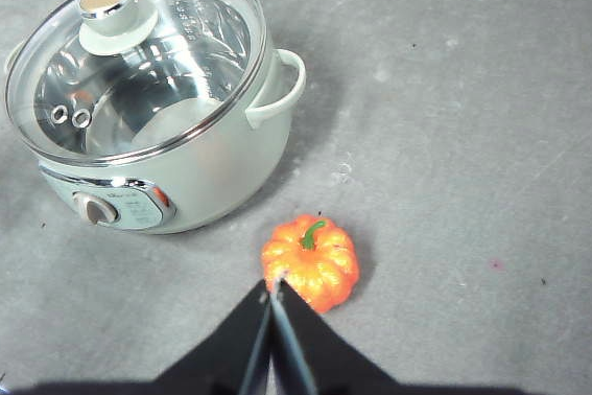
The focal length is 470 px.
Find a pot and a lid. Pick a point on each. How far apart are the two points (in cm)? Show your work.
Pot: at (149, 99), depth ~ 53.9 cm
Lid: at (100, 66), depth ~ 50.1 cm
Gap in the image plane ~ 5.0 cm
Depth gap = 53.9 - 50.1 = 3.8 cm
Distance = sqrt(gap in the image plane**2 + depth gap**2) = sqrt(5.0**2 + 3.8**2) = 6.3 cm
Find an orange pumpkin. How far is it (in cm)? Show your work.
Location: (309, 253)
Edges: (269, 240), (356, 280)
Span in the image = sqrt((356 - 269)**2 + (280 - 240)**2) = 96 px
Actual span ~ 7.8 cm
Distance = focal length * actual span / span in the image = 470 * 7.8 / 96 = 38.2 cm
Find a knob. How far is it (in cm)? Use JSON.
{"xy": [93, 209], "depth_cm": 39.7}
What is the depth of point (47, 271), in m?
0.480
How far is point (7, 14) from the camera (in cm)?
74.0
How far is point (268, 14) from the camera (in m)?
0.620
